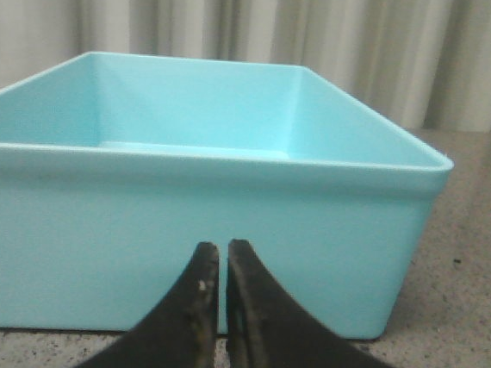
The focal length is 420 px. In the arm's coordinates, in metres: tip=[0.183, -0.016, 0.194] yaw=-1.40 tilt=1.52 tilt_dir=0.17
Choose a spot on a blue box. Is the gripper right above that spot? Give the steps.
Blue box: pixel (196, 233)
Going straight down, the gripper lands: below the picture
Error right in the picture: about -0.007 m
Error up in the picture: about 0.076 m
Picture right, in the arm's axes = (cos(yaw), sin(yaw)) = (cos(-1.40), sin(-1.40)) = (0.170, -0.985)
Picture up, in the arm's axes = (-sin(yaw), cos(yaw)) = (0.985, 0.170)
Move = error right * picture right + error up * picture up = -0.007 * (0.170, -0.985) + 0.076 * (0.985, 0.170) = (0.074, 0.020) m
New position = tip + move = (0.183, -0.016) + (0.074, 0.020) = (0.257, 0.004) m
Length of the move = sqrt(0.074^2 + 0.020^2) = 0.077 m
Lined up (within 0.02 m)? 0.077 >= 0.02, so no
